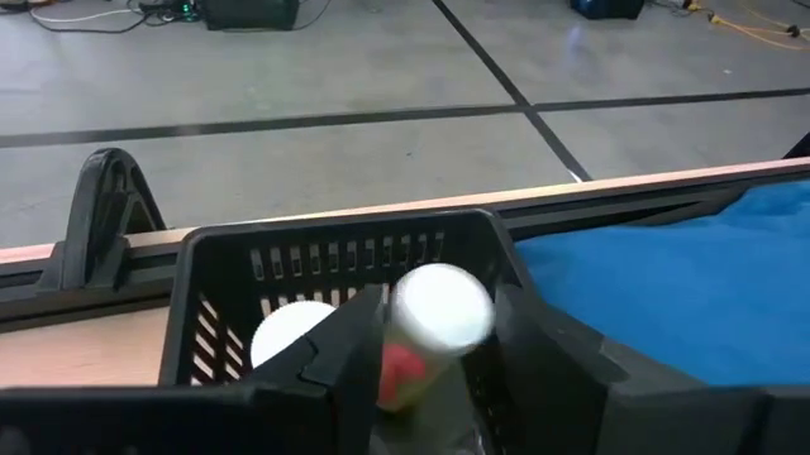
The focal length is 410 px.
Query: If you kept only the pixel columns with index below width / 2, would the part of the black slotted basket located at x=223, y=291 still be visible?
Result: yes
Query: To back away from the black slotted basket located at x=223, y=291, should the gripper move toward the right or left side of the image?
Result: right
